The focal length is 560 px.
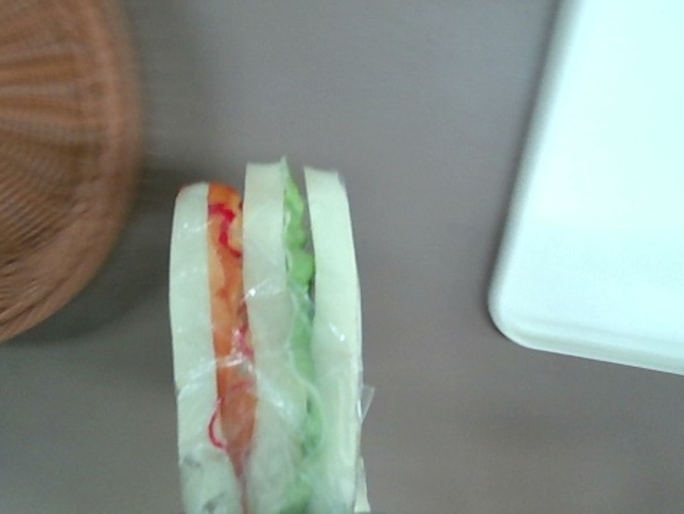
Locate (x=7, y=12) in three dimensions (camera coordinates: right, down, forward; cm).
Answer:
(-18.9, -13.8, 32.2)

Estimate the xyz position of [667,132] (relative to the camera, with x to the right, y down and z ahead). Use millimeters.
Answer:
(204, -78, 344)

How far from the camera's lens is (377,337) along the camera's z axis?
0.388m

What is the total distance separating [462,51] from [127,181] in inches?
8.24

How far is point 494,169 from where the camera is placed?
356 millimetres

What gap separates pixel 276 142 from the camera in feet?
1.162

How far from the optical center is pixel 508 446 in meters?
0.407

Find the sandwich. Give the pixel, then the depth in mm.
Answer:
(267,389), 107 mm

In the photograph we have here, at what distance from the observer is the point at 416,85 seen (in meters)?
0.344

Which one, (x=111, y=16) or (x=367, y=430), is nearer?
(x=111, y=16)

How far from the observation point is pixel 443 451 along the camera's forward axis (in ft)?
1.345

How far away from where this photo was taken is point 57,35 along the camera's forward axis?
1.067ft

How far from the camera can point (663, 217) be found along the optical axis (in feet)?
1.173

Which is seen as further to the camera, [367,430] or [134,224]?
[367,430]

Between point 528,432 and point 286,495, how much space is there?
345 millimetres

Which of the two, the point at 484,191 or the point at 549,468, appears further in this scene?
the point at 549,468

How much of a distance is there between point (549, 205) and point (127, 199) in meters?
0.271

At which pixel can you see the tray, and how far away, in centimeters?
(673, 158), 34.8 centimeters

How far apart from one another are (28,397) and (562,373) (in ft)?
1.254
